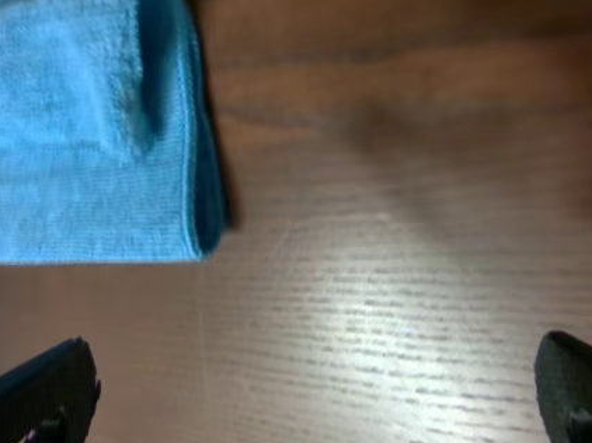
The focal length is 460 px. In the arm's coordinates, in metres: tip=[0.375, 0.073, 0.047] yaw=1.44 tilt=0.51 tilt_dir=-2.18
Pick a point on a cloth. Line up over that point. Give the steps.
Cloth: pixel (37, 131)
Going straight down, the gripper lands at: (388, 281)
Offset right in the picture ≈ -0.146 m
Offset up in the picture ≈ 0.044 m
Picture right, in the arm's axes = (cos(yaw), sin(yaw)) = (cos(1.44), sin(1.44)) = (0.130, 0.991)
Picture up, in the arm's axes = (-sin(yaw), cos(yaw)) = (-0.991, 0.130)
Move = offset right × picture right + offset up × picture up = -0.146 × (0.130, 0.991) + 0.044 × (-0.991, 0.130) = (-0.063, -0.139) m
Goal = tip + move = (0.375, 0.073) + (-0.063, -0.139) = (0.312, -0.066) m
Length of the move = √((-0.063)² + (-0.139)²) = 0.153 m
Lined up before the move (within 0.02 m)? 0.153 ≥ 0.02, so no
